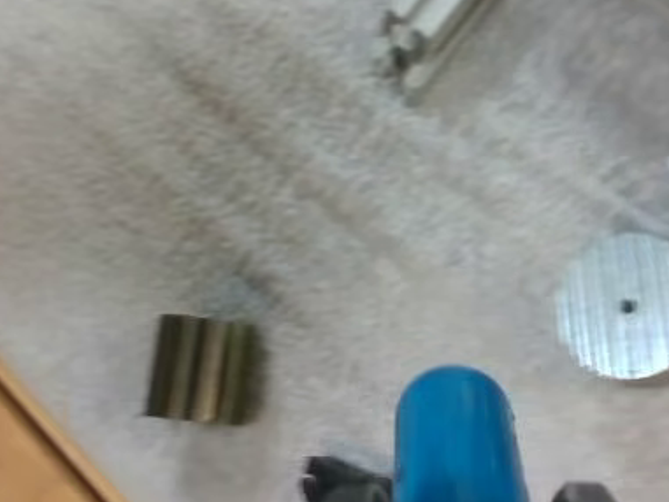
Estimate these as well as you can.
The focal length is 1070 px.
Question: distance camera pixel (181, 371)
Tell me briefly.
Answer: In camera coordinates, pixel (181, 371) has a depth of 42.0 cm.

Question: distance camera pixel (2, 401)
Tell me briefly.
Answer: In camera coordinates, pixel (2, 401) has a depth of 50.5 cm.

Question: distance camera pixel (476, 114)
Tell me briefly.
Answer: In camera coordinates, pixel (476, 114) has a depth of 42.1 cm.

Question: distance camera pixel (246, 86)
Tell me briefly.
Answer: In camera coordinates, pixel (246, 86) has a depth of 47.7 cm.

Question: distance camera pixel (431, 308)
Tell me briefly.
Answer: In camera coordinates, pixel (431, 308) has a depth of 41.3 cm.

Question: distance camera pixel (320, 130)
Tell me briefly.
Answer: In camera coordinates, pixel (320, 130) has a depth of 45.4 cm.

